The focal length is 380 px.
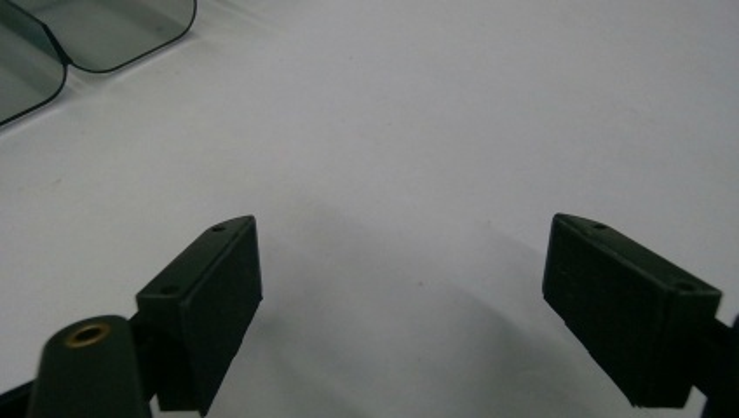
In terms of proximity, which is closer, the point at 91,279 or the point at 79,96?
the point at 91,279

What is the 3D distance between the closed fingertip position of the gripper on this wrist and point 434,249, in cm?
1.8

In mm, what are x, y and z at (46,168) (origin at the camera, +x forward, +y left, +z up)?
(126, 108, 14)

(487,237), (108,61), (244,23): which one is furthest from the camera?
(244,23)

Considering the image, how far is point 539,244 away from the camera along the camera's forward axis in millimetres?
128

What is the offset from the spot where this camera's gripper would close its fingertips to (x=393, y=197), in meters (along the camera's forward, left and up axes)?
(0.021, 0.000, 0.010)

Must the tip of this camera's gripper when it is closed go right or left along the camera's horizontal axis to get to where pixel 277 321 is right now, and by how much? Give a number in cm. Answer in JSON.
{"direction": "left", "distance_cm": 3.4}

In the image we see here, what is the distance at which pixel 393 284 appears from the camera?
115 millimetres

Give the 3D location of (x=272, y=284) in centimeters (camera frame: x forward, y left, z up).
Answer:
(11.1, 2.8, -2.2)

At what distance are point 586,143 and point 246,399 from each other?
0.520 feet

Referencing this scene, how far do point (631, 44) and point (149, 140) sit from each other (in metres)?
0.250

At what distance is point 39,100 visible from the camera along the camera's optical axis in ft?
0.454

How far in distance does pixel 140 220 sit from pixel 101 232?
1.1 cm

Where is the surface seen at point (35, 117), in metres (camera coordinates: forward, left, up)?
(0.138, 0.122, 0.034)

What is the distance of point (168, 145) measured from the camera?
0.137 m

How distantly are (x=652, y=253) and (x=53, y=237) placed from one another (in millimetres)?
153

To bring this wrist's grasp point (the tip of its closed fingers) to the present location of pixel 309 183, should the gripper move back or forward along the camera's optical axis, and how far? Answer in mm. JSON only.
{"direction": "forward", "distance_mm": 21}

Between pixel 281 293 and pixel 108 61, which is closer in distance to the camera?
pixel 281 293

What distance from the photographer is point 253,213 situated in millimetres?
124

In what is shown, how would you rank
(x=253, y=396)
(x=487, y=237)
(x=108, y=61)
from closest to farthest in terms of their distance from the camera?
(x=253, y=396) < (x=487, y=237) < (x=108, y=61)

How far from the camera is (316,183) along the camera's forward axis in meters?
0.134

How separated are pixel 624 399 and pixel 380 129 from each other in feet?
0.384

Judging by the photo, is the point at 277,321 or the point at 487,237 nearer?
the point at 277,321

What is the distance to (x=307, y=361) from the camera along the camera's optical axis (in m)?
0.100

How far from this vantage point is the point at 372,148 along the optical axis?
146 mm

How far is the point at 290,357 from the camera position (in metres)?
0.100

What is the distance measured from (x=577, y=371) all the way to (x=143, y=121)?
0.168 m
